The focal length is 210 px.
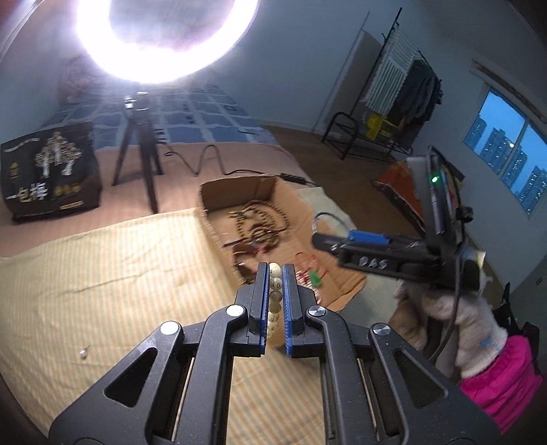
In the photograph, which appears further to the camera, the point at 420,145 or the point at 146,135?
the point at 420,145

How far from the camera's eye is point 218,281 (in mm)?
272

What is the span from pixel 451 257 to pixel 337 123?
1.96 m

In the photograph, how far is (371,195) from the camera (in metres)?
1.46

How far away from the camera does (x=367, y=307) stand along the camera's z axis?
31.9cm

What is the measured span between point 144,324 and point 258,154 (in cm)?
51.2

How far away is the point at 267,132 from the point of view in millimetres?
772

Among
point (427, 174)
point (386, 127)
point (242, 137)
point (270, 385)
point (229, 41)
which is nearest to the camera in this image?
point (427, 174)

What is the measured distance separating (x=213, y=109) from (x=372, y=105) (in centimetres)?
153.3

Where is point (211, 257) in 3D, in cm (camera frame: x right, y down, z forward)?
(-9.1, 6.1, 29.5)

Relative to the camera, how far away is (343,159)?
5.788ft

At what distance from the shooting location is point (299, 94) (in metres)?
1.71

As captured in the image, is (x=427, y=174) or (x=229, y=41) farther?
(x=229, y=41)

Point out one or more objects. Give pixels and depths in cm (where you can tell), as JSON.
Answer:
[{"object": "striped cloth", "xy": [103, 274], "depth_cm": 20.7}, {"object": "black printed bag", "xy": [48, 171]}, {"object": "cardboard box", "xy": [239, 187], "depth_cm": 36.8}, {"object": "black tripod", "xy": [145, 151], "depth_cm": 27.9}]

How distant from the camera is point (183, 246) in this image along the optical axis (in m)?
0.29

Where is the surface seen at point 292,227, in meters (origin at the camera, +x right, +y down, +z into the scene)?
(0.035, 0.021, 0.392)

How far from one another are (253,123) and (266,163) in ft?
1.22

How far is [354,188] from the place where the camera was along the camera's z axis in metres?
1.43
